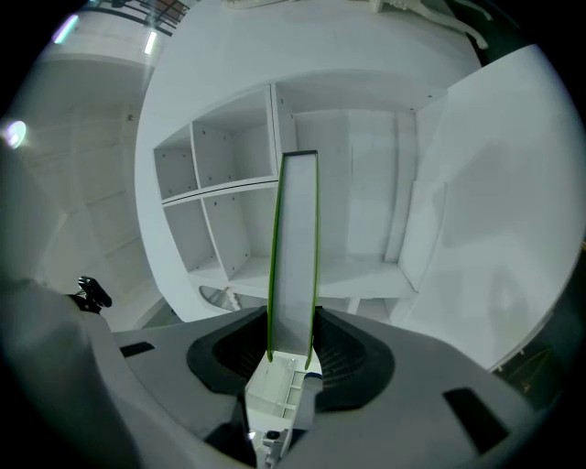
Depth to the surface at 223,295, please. 67.3 cm
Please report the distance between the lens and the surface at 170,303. 177.2 cm
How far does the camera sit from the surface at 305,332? 8.6 cm
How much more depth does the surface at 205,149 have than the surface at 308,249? 33.6 cm
